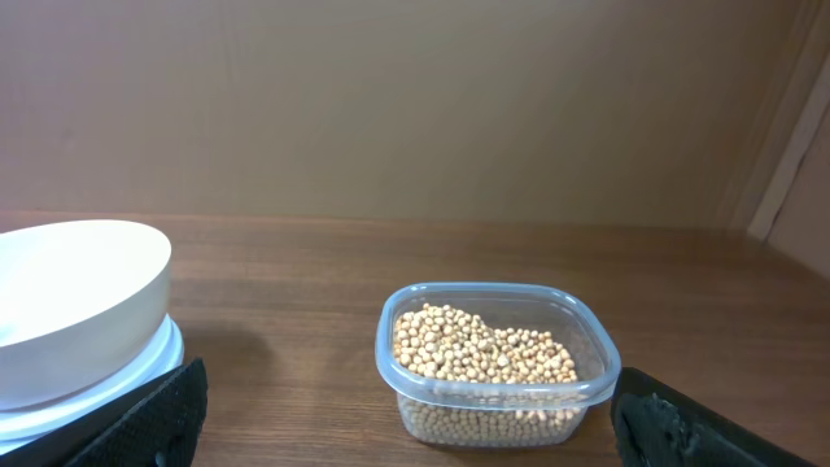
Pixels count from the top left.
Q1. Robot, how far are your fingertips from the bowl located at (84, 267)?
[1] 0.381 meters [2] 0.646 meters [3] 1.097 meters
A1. [1] 0.381 meters

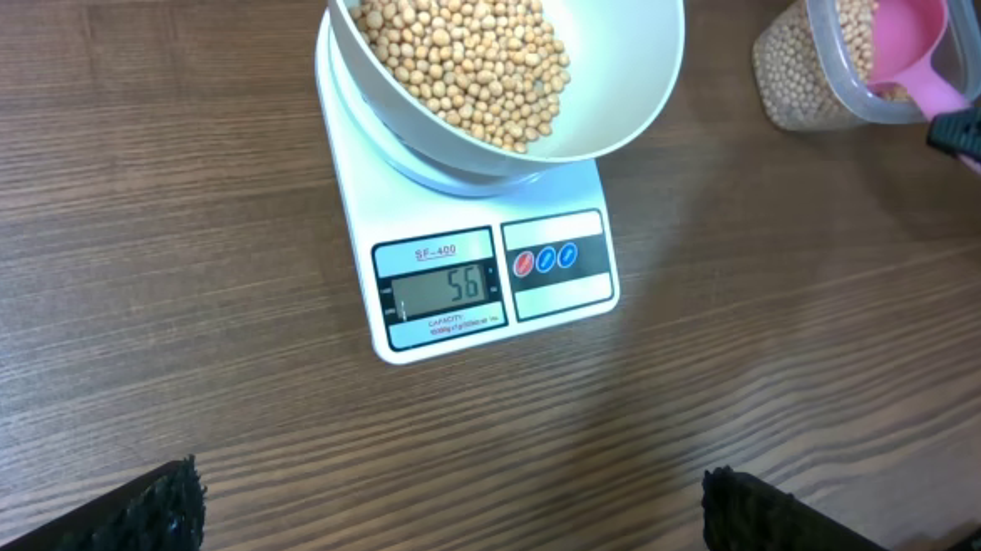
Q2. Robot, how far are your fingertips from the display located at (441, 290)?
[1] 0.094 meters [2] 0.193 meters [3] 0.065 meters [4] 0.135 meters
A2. [2] 0.193 meters

